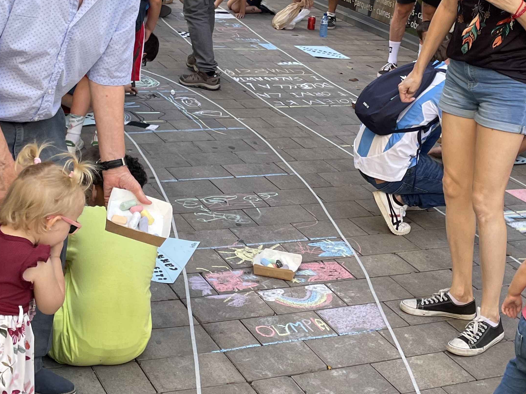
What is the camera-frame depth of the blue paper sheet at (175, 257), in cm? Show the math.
Edges: (183, 239), (155, 281)
Physical span parallel to the image plane ≈ 24.0 cm
Span in the image = √((183 − 155)² + (281 − 239)²) = 50 px
Focal length ≈ 930 px
Distance from the camera = focal length × physical span / span in the image = 930 × 24.0 / 50 = 446.4 cm
